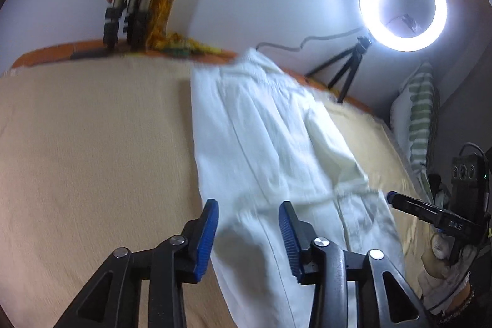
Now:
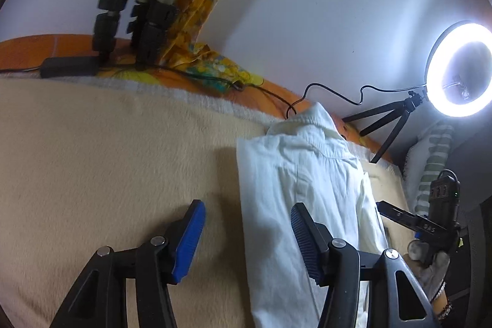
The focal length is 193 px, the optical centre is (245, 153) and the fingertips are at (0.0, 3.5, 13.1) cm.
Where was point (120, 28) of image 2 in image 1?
[119, 31]
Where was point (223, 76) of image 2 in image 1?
[186, 47]
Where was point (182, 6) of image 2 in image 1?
[153, 10]
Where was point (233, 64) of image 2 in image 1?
[196, 42]
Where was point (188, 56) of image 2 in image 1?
[163, 40]
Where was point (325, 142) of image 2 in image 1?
[265, 75]
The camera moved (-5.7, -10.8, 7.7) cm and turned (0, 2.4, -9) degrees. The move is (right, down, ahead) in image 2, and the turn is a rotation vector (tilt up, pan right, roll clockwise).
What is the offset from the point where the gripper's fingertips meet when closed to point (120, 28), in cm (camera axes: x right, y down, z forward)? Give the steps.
In image 1: (119, 31)
Lens distortion: too large to triangulate
Depth by eye ≈ 13.6 cm
Right of the camera ≈ -12.9 cm
Down from the camera ≈ -12.9 cm
Offset = (right, down, depth) − fingertips = (-12.9, -12.9, 13.6) − (0.0, 3.5, 13.1) = (-12.9, -16.4, 0.5) cm
Between the fingers? no
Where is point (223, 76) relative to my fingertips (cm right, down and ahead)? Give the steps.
In image 1: (186, 47)
Lens distortion: too large to triangulate
Depth by eye ≈ 20.1 cm
Right of the camera ≈ -2.5 cm
Down from the camera ≈ -8.5 cm
Offset = (right, down, depth) − fingertips = (-2.5, -8.5, 20.1) − (0.0, 3.5, 13.1) = (-2.5, -12.0, 7.0) cm
Between the fingers? no
